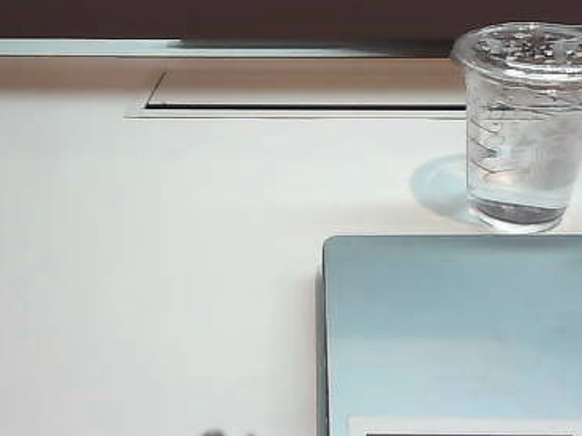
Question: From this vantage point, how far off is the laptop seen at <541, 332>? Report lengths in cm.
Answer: 33.0

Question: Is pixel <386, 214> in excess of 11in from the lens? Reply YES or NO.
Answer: YES

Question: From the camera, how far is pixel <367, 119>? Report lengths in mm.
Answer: 584

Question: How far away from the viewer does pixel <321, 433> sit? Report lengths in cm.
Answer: 30.3

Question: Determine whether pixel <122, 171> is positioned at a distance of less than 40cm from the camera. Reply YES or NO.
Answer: NO

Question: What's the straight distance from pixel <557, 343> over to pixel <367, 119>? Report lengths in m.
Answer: 0.299

